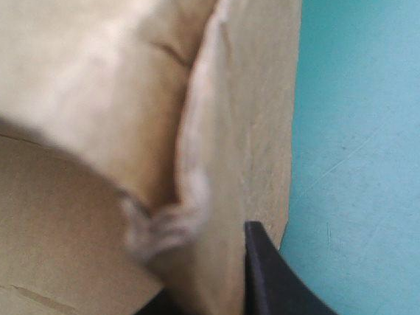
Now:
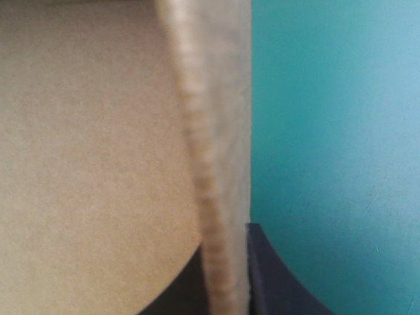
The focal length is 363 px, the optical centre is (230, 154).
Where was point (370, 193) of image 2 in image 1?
[350, 135]
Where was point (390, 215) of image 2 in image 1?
[373, 176]
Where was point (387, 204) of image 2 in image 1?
[374, 159]
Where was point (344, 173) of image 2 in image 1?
[319, 95]
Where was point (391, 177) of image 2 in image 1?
[393, 118]
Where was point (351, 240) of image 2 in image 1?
[296, 200]
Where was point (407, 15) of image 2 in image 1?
out of view
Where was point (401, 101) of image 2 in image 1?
out of view
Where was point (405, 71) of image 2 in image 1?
out of view
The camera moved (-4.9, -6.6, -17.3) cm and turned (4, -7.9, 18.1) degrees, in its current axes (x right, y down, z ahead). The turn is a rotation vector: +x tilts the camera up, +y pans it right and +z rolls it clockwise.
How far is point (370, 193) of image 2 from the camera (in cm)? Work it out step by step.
Same point in image 1: (350, 135)
Lens distortion: small
Corrected for the turn = (350, 135) rotated by (-4, 7.9, -18.1) degrees = (398, 113)
Disparity in y = 113 − 193 = -80 px
Pixels from centre = 113 − 154 = -41 px
Depth = (focal length × move down − pixels from centre × move ahead) ÷ disparity = (363 × (-6.6) − (-41) × (-17.3)) ÷ (-80) = (-2395.8 − 709.3) ÷ (-80) = -3105.1 ÷ (-80) = 38.8 cm
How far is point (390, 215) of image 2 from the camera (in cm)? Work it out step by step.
Same point in image 1: (373, 176)
Lens distortion: small
Corrected for the turn = (373, 176) rotated by (-4, 7.9, -18.1) degrees = (438, 146)
Disparity in y = 146 − 215 = -69 px
Pixels from centre = 146 − 154 = -8 px
Depth = (focal length × move down − pixels from centre × move ahead) ÷ disparity = (363 × (-6.6) − (-8) × (-17.3)) ÷ (-69) = (-2395.8 − 138.4) ÷ (-69) = -2534.2 ÷ (-69) = 36.7 cm
